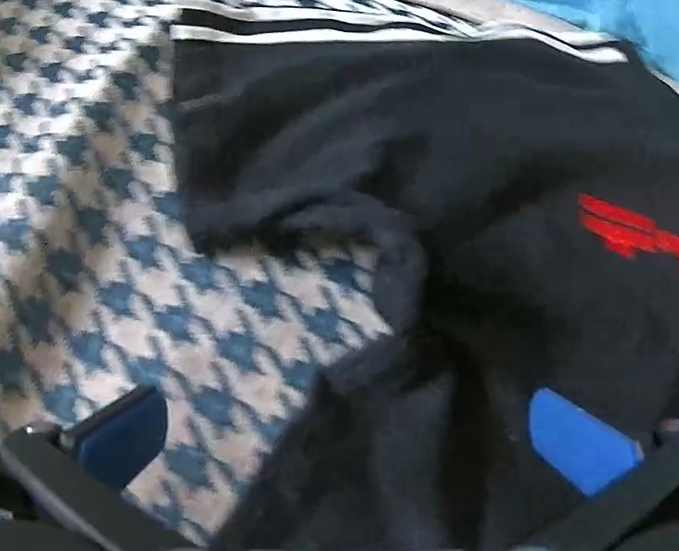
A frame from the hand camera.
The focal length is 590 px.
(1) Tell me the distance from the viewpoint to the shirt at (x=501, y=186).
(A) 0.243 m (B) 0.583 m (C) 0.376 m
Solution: A
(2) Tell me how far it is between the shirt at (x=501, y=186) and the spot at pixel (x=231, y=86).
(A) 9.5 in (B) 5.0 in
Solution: B
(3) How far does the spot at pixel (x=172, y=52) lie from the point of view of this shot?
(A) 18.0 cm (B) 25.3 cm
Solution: B
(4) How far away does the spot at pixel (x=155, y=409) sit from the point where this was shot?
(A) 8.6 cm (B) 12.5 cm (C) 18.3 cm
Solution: B
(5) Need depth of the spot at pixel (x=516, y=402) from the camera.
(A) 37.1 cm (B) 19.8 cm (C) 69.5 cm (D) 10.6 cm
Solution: B
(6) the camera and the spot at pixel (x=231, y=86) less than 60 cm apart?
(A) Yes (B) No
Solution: A
